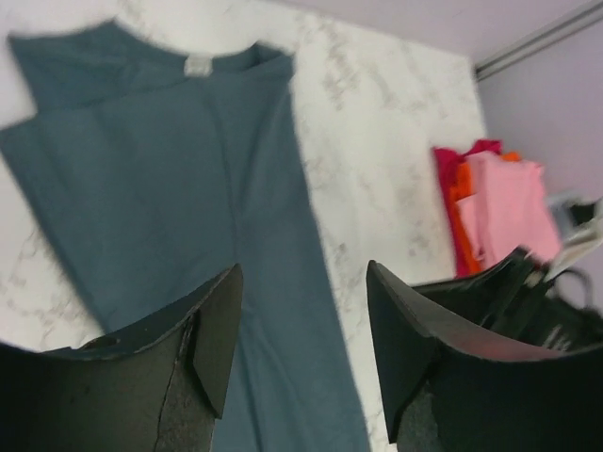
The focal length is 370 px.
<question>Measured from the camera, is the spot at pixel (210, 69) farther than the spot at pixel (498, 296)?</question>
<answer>Yes.</answer>
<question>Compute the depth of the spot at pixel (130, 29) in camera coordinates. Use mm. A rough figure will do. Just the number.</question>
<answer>351</answer>
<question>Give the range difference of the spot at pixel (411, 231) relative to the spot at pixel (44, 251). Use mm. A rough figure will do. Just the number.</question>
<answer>248</answer>
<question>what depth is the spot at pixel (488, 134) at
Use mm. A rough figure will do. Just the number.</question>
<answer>770</answer>
